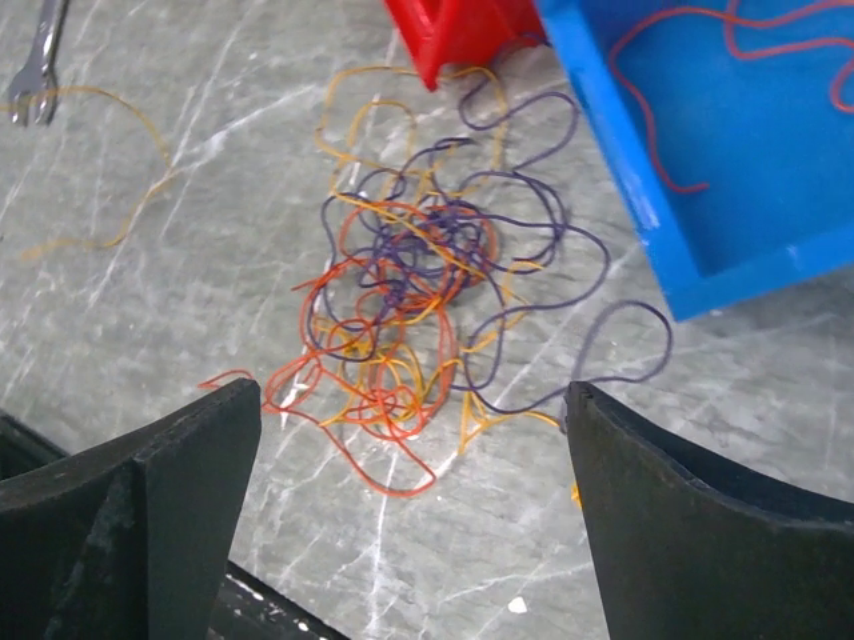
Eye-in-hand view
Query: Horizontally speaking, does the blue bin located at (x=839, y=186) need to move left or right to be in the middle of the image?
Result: left
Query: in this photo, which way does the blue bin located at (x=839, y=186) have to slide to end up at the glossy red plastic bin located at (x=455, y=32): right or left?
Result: left
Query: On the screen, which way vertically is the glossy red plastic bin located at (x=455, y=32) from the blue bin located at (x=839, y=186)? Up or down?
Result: up
